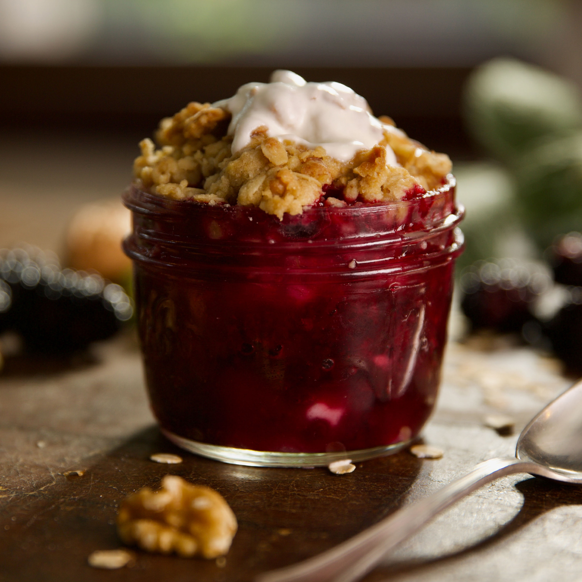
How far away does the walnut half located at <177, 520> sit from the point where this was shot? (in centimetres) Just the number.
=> 21.9
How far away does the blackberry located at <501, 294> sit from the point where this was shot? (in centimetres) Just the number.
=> 34.6
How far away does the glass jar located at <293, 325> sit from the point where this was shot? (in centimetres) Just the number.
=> 23.7
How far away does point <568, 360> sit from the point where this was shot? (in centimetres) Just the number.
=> 32.3
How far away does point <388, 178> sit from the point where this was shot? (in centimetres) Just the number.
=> 24.0
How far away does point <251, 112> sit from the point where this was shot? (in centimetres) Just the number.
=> 24.5
